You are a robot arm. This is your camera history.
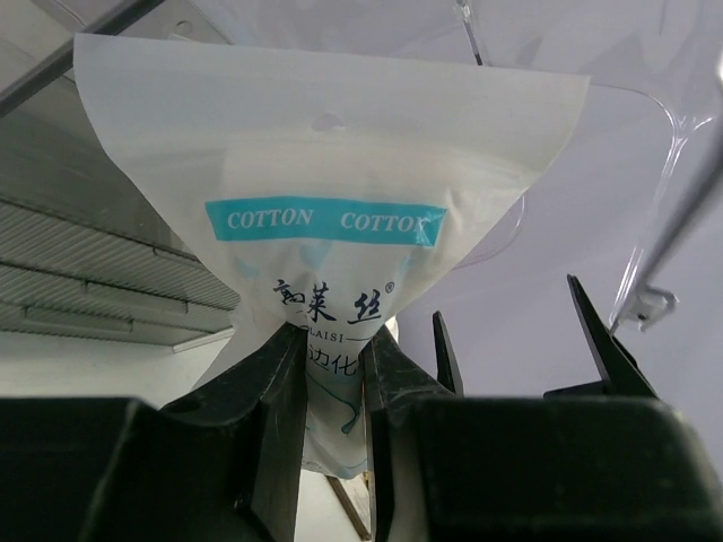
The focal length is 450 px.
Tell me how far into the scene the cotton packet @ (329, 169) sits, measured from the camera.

That's 102 mm.

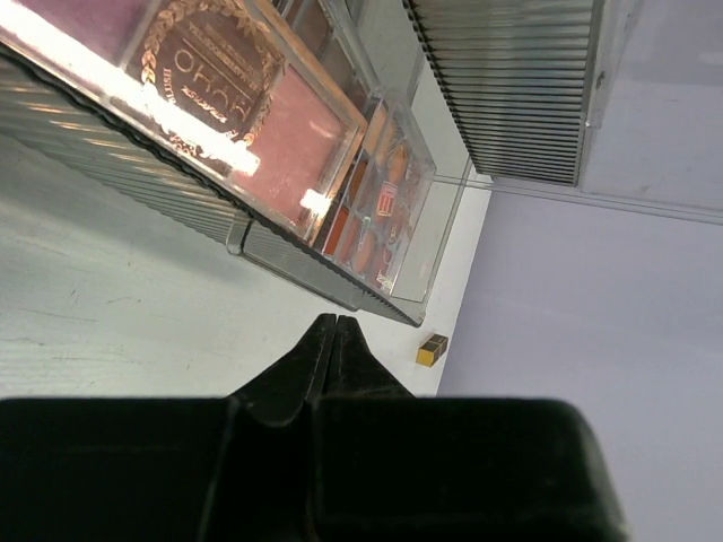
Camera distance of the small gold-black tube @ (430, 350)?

Looks like 629 mm.

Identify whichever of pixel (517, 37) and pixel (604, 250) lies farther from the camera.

I'd go with pixel (604, 250).

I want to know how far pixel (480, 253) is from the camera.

Maybe 893 mm.

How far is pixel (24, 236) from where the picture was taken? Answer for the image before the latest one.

169 mm from the camera.

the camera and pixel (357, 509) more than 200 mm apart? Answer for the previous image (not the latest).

yep

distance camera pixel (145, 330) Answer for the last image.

Approximately 204 mm.

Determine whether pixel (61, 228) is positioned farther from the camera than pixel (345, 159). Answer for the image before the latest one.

yep

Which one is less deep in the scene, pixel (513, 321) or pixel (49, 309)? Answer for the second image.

Pixel (49, 309) is closer to the camera.

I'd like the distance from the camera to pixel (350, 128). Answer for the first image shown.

Depth: 99 mm.

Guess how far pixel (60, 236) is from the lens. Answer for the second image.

Close to 161 mm.

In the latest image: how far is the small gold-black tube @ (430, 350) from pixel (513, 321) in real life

~288 mm

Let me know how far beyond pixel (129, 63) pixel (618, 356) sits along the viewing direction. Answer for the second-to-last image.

The gap is 147 mm.

